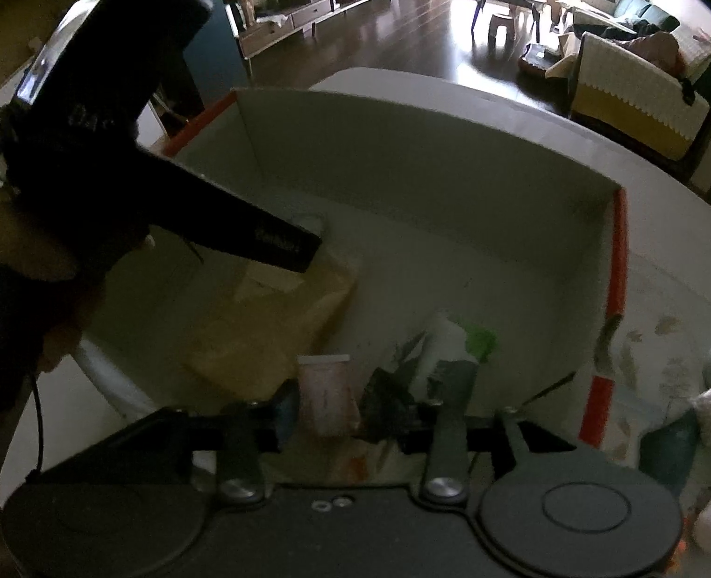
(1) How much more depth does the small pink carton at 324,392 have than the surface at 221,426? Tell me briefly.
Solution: 10.2 centimetres farther.
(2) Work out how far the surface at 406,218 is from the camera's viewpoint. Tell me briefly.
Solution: Maybe 27.5 centimetres.
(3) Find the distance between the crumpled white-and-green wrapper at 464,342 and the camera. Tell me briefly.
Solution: Around 16.1 centimetres.
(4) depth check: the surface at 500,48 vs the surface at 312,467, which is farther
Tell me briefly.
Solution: The surface at 500,48.
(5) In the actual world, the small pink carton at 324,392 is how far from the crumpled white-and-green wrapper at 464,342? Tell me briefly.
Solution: roughly 7.8 centimetres
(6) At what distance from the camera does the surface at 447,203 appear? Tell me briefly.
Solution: 24.0 centimetres from the camera.
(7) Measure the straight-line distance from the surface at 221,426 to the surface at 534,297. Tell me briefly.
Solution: Roughly 22.6 centimetres.
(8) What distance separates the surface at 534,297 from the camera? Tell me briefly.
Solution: 23.1 centimetres from the camera.
